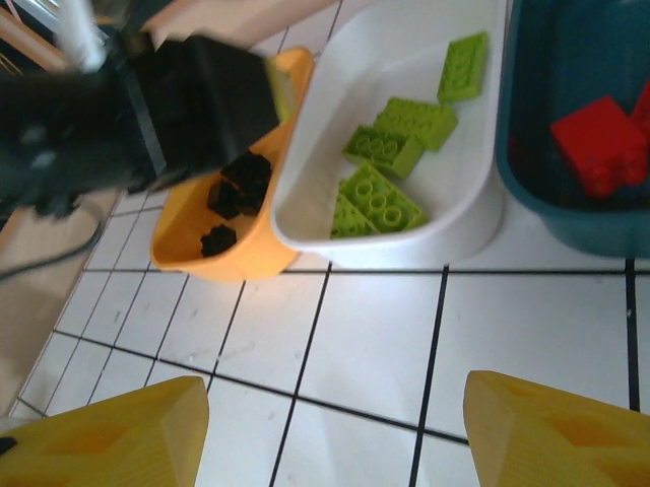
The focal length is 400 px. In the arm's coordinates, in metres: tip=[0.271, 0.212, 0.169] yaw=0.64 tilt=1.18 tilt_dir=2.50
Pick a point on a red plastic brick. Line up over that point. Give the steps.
Red plastic brick: pixel (601, 142)
Going straight down, the gripper lands at: (515, 466)
Offset right in the image ≈ 0.094 m
Offset up in the image ≈ 0.141 m
Image right, in the arm's axes = (cos(yaw), sin(yaw)) = (cos(0.64), sin(0.64)) = (0.802, 0.597)
Image up, in the arm's axes = (-sin(yaw), cos(yaw)) = (-0.597, 0.802)
Move = offset right × image right + offset up × image up = 0.094 × (0.802, 0.597) + 0.141 × (-0.597, 0.802) = (-0.009, 0.169) m
Target = tip + move = (0.271, 0.212) + (-0.009, 0.169) = (0.262, 0.381) m
Distance to move = √((-0.009)² + 0.169²) = 0.169 m
Lined up before moving (within 0.02 m)? 0.169 ≥ 0.02, so no
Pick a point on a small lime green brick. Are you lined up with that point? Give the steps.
Small lime green brick: pixel (461, 81)
Going straight down, the gripper lands at: (515, 466)
Offset right in the image ≈ 0.040 m (as if seen from straight overhead; perspective puts the point's pixel left of the landing spot)
Offset up in the image ≈ 0.266 m
Image right, in the arm's axes = (cos(yaw), sin(yaw)) = (cos(0.64), sin(0.64)) = (0.802, 0.597)
Image up, in the arm's axes = (-sin(yaw), cos(yaw)) = (-0.597, 0.802)
Move = offset right × image right + offset up × image up = 0.040 × (0.802, 0.597) + 0.266 × (-0.597, 0.802) = (-0.127, 0.237) m
Target = tip + move = (0.271, 0.212) + (-0.127, 0.237) = (0.144, 0.449) m
Distance to move = √((-0.127)² + 0.237²) = 0.269 m
Lined up (within 0.02 m)? 0.269 ≥ 0.02, so no
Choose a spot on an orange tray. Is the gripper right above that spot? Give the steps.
Orange tray: pixel (258, 256)
Going straight down, the gripper lands at: (515, 466)
Offset right in the image ≈ -0.144 m
Offset up in the image ≈ 0.158 m
Image right, in the arm's axes = (cos(yaw), sin(yaw)) = (cos(0.64), sin(0.64)) = (0.802, 0.597)
Image up, in the arm's axes = (-sin(yaw), cos(yaw)) = (-0.597, 0.802)
Move = offset right × image right + offset up × image up = -0.144 × (0.802, 0.597) + 0.158 × (-0.597, 0.802) = (-0.210, 0.041) m
Target = tip + move = (0.271, 0.212) + (-0.210, 0.041) = (0.061, 0.253) m
Distance to move = √((-0.210)² + 0.041²) = 0.214 m
Lined up (within 0.02 m)? 0.214 ≥ 0.02, so no
